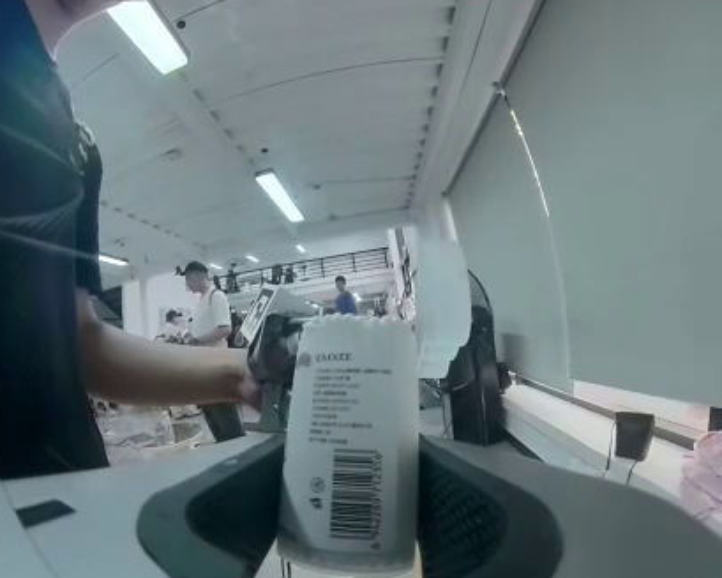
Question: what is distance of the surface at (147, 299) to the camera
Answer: Roughly 4.07 m

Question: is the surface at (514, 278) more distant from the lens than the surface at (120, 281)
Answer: No

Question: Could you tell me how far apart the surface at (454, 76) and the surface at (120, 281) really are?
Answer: Roughly 5.82 m

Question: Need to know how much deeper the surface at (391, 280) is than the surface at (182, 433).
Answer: Roughly 3.06 m

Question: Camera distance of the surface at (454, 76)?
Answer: Roughly 1.67 m

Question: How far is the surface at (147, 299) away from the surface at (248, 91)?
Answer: Roughly 4.22 m

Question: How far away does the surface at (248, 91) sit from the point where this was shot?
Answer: Roughly 1.67 m

